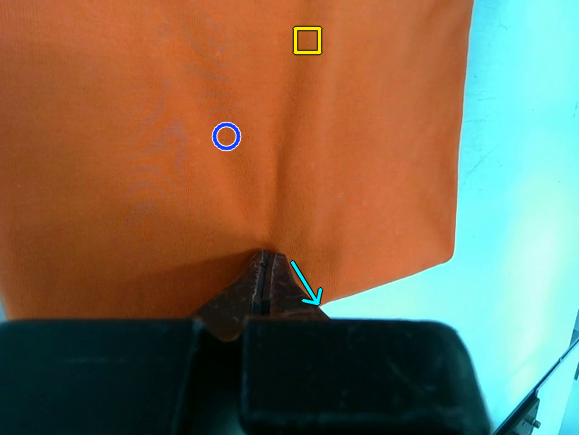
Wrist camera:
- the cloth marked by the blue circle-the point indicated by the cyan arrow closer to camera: The cloth marked by the blue circle
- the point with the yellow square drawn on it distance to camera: 13.4 centimetres
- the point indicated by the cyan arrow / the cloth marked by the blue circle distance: 9.0 centimetres
